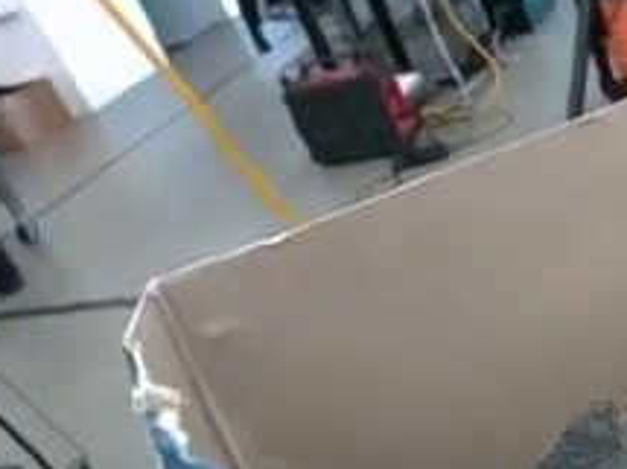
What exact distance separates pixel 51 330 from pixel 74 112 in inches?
116.23

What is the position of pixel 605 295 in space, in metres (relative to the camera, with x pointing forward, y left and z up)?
(0.187, -0.060, -0.012)

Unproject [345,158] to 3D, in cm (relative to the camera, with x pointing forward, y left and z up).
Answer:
(409.4, -15.3, 31.7)

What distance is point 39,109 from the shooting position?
6.440 metres

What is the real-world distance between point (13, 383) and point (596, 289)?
3.583m

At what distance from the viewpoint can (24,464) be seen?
9.854 ft

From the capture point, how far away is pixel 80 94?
6592mm

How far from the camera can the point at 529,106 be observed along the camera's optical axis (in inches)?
147.96

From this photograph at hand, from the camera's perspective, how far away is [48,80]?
6532 millimetres

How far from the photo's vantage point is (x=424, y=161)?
376.0 centimetres

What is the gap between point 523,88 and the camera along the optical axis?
3.936m

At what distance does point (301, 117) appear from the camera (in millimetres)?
4119

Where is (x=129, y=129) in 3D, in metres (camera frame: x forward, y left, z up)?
(6.093, 1.036, 0.614)

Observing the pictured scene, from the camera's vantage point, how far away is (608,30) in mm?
3376
